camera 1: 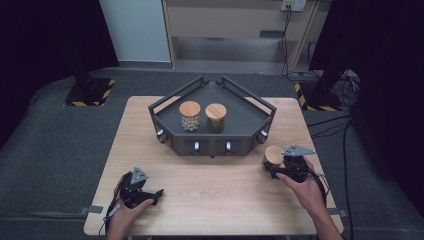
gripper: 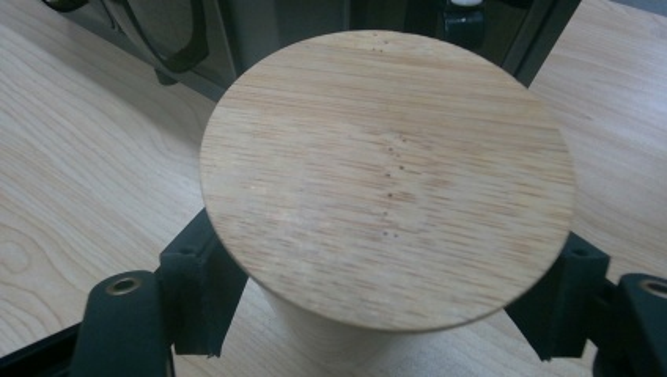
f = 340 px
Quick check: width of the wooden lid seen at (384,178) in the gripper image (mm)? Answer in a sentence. The wooden lid seen at (384,178) in the gripper image is roughly 66 mm across.
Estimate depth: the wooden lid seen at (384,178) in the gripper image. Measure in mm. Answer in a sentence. Looking through the camera, the wooden lid seen at (384,178) in the gripper image is about 61 mm away.
